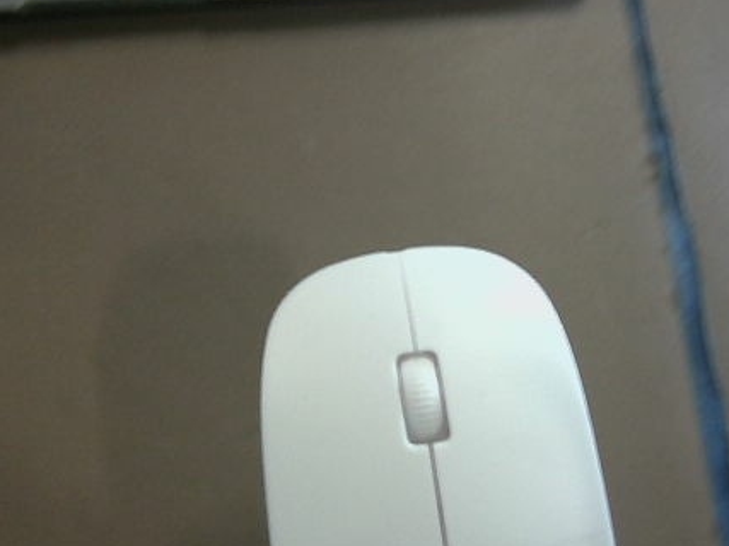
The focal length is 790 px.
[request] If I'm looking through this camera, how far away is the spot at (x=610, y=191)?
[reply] roughly 24.4 cm
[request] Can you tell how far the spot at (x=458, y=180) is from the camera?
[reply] roughly 24.0 cm
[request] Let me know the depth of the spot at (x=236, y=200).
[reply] roughly 23.1 cm
